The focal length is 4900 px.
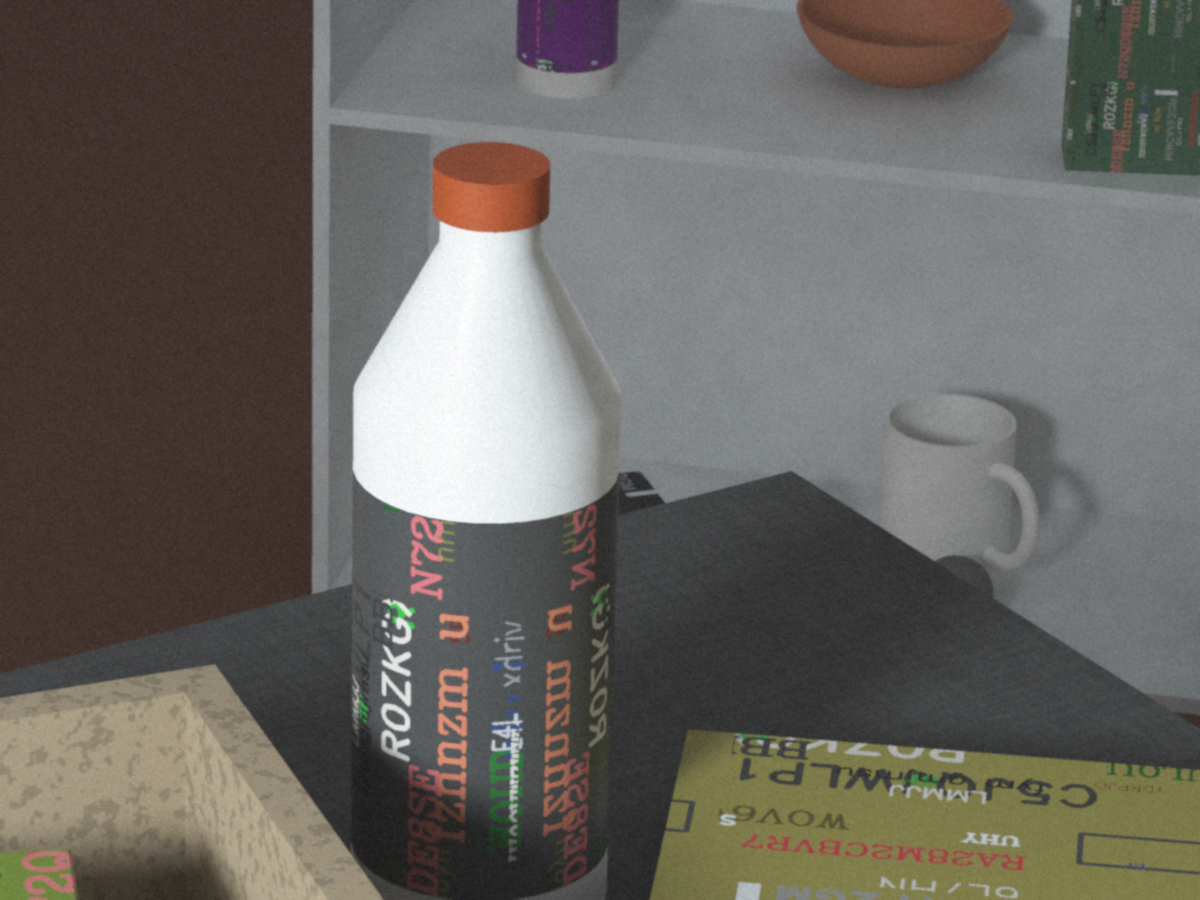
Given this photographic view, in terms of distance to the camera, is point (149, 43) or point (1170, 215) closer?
point (1170, 215)

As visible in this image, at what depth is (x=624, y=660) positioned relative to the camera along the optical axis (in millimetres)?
1458

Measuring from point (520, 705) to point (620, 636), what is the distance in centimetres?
20.1

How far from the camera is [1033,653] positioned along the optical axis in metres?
1.470

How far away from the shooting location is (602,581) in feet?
4.193

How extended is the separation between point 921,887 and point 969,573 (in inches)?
59.34

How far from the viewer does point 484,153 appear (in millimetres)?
1252

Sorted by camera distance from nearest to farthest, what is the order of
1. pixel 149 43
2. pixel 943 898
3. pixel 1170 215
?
1. pixel 943 898
2. pixel 1170 215
3. pixel 149 43

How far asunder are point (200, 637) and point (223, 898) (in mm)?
213

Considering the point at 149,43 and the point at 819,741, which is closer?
the point at 819,741

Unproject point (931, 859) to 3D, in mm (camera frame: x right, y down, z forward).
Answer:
(88, 109, 1305)

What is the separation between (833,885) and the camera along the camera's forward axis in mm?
1291

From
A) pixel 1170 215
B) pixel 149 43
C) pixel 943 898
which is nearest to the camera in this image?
pixel 943 898

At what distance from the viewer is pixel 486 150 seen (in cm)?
125.4

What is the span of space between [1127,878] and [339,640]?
280mm

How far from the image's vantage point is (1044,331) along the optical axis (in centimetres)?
292.6

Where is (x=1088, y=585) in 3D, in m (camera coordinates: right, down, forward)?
(0.286, 0.079, 2.874)

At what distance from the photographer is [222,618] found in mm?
1477

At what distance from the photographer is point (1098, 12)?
2618 mm

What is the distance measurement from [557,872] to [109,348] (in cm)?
190.9

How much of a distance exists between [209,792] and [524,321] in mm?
146

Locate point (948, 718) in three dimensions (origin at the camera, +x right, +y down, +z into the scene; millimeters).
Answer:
(102, 78, 1430)

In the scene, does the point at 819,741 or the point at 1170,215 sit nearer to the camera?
the point at 819,741
